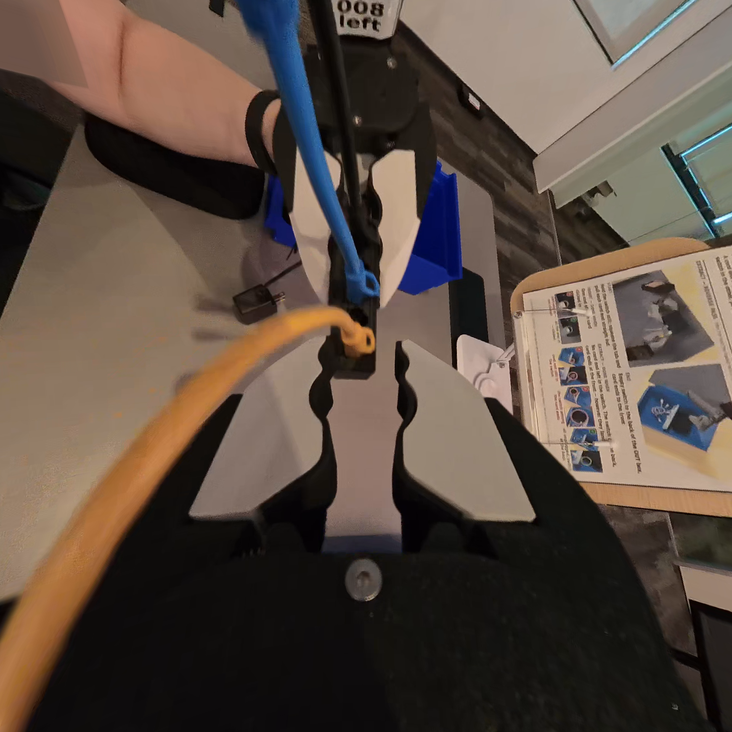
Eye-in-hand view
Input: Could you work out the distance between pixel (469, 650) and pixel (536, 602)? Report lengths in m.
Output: 0.013 m
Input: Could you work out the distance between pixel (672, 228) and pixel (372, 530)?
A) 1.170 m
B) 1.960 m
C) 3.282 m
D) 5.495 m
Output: D) 5.495 m
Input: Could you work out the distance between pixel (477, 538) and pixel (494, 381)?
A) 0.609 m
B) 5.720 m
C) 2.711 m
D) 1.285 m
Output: A) 0.609 m
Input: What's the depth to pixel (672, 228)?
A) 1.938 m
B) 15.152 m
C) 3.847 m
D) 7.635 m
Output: C) 3.847 m
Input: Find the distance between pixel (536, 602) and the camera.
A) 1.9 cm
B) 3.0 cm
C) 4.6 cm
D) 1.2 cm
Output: C) 4.6 cm
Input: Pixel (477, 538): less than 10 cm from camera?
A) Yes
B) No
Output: A) Yes
